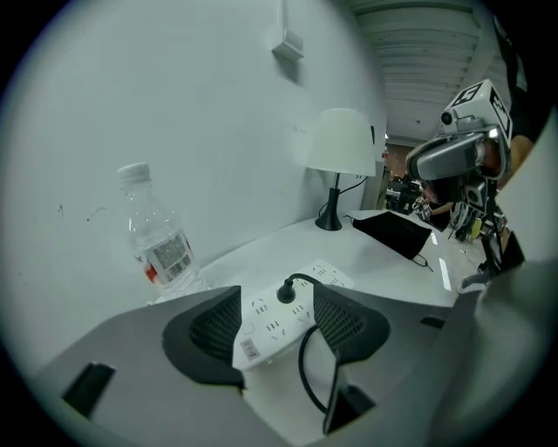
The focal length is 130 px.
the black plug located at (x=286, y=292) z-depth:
6.8 inches
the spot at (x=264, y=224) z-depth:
14.9 inches
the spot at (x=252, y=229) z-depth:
13.9 inches
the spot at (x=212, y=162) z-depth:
9.1 inches
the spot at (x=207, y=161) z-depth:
8.8 inches
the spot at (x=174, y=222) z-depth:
8.4 inches
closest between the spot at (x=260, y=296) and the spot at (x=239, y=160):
the spot at (x=260, y=296)
